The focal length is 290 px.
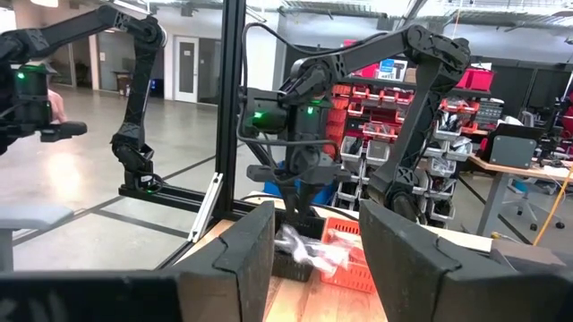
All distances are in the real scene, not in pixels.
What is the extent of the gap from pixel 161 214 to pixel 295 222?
2.06 metres

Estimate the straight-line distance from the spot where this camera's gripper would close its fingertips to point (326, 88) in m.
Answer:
0.38

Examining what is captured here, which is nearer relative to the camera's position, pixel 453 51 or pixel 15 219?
pixel 453 51

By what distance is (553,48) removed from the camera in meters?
3.84

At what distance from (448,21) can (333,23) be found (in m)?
1.69

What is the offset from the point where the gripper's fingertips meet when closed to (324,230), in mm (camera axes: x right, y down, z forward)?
(58, 110, 435)

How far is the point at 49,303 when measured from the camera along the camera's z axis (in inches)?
1.39

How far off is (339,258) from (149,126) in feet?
15.32

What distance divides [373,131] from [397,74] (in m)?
0.43

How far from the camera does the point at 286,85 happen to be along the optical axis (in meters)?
0.47

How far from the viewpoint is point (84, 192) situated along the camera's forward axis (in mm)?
2507

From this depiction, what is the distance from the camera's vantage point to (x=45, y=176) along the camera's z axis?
2.72 metres

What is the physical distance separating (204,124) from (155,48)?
175.33 inches

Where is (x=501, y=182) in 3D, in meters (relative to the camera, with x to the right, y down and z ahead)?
(1.572, 0.154, 2.102)

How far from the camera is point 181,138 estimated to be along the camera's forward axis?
4.16 m

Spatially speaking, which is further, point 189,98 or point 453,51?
point 189,98

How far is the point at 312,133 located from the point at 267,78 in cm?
451.4

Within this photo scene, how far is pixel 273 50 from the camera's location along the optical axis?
4.66 m

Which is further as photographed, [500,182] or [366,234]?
[500,182]

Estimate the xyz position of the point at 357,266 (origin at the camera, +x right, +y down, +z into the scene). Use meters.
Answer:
(0.109, 0.165, 0.451)

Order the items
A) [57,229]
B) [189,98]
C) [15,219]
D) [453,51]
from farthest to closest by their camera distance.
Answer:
[189,98] → [57,229] → [15,219] → [453,51]

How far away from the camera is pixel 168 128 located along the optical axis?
447.7cm

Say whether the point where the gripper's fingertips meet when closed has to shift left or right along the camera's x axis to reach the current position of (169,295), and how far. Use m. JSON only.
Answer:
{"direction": "left", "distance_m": 0.025}

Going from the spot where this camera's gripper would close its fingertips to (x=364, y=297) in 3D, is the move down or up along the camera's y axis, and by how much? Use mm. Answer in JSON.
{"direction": "down", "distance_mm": 198}

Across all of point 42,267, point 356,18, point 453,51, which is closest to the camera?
point 453,51

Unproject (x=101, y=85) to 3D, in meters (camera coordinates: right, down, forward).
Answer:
(-3.308, -1.359, 5.075)

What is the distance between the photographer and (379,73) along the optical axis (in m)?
2.04
